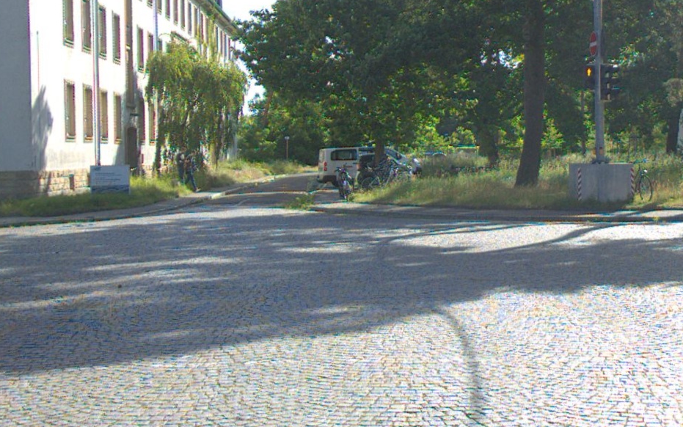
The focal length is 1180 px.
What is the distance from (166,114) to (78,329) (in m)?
49.8

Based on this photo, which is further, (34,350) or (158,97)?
(158,97)

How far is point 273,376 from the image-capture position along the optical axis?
322 inches

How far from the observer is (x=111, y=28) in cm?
5351

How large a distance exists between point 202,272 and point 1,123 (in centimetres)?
2713

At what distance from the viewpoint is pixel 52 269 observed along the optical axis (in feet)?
55.7

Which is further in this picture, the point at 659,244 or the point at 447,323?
the point at 659,244

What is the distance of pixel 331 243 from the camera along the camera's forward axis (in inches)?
779

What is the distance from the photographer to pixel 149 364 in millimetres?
8852

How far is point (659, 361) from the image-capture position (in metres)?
8.48

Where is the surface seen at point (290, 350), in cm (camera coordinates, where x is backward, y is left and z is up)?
(-920, 38, -100)

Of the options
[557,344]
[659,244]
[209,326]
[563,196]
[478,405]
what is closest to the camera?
[478,405]

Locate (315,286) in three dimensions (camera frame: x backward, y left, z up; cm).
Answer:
(-1350, 29, -78)

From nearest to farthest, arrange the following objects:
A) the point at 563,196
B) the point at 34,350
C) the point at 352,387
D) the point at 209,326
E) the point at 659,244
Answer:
the point at 352,387 < the point at 34,350 < the point at 209,326 < the point at 659,244 < the point at 563,196

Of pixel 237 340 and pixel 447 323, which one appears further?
pixel 447 323

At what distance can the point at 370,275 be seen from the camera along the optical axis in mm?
14805

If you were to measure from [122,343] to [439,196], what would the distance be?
23.5 metres

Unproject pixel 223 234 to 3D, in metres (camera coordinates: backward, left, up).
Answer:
(-22.93, 2.24, -0.37)

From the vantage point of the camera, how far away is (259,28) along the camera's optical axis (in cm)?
4909

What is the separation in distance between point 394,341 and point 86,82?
40950 mm

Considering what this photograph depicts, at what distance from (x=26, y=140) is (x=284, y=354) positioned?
3367cm

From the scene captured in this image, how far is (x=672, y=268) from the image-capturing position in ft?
48.8

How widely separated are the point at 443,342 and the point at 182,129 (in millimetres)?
52134
